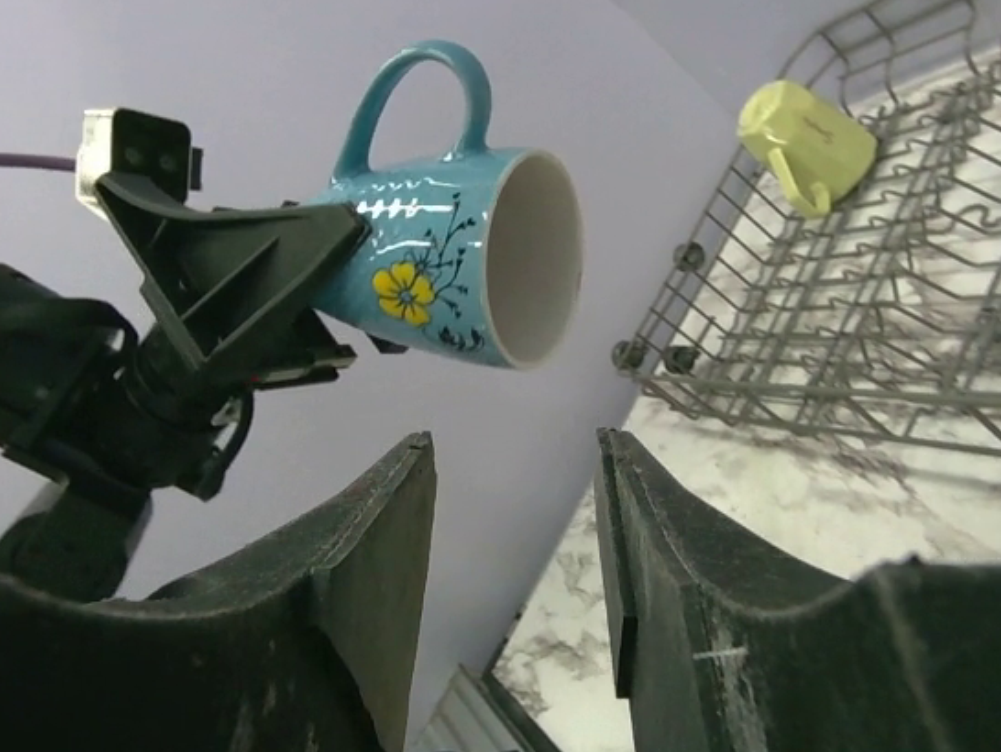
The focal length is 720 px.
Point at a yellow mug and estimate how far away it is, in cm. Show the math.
Position in the image: (807, 142)
Endpoints: (753, 93), (852, 191)
Span in pixels = √((852 - 753)² + (191 - 93)²) = 139 px
Physical span ≈ 13.2 cm
Depth = focal length · physical span / span in pixels = 720 · 13.2 / 139 = 68.4 cm
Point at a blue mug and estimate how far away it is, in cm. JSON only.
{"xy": [451, 263], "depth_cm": 24.0}
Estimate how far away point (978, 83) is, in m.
0.63
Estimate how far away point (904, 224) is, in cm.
60.6
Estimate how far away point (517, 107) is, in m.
0.80
